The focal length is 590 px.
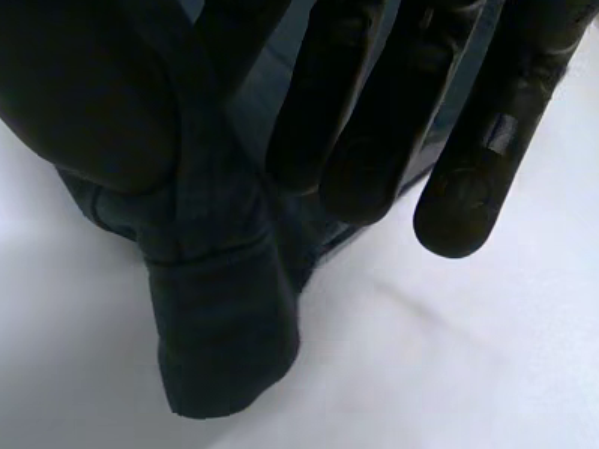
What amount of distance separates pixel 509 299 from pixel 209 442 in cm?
18.0

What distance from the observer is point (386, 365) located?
23.9 cm

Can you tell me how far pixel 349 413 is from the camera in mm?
218

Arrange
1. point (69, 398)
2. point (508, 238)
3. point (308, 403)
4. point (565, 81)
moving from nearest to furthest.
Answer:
point (69, 398), point (308, 403), point (508, 238), point (565, 81)

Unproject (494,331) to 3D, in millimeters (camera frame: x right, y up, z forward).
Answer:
(93, -51, 284)

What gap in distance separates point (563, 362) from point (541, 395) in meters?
0.03

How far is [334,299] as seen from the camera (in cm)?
24.3

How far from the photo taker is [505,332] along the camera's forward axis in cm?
28.7

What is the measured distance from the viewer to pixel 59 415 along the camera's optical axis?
167mm

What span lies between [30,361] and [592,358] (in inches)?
10.78

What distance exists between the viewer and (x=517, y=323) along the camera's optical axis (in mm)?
295

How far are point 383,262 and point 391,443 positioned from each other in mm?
81

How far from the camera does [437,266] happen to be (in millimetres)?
286

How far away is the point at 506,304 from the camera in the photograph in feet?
0.98

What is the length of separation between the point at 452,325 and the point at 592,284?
0.417 feet

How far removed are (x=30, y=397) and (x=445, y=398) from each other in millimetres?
161

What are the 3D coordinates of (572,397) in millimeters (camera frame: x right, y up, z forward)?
(132, -84, 289)

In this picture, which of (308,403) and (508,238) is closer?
(308,403)

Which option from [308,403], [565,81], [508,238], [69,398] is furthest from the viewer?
[565,81]

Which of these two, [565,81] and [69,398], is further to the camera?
[565,81]

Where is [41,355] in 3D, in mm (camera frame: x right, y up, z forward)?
(-77, -39, 172)

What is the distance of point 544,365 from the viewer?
290 mm
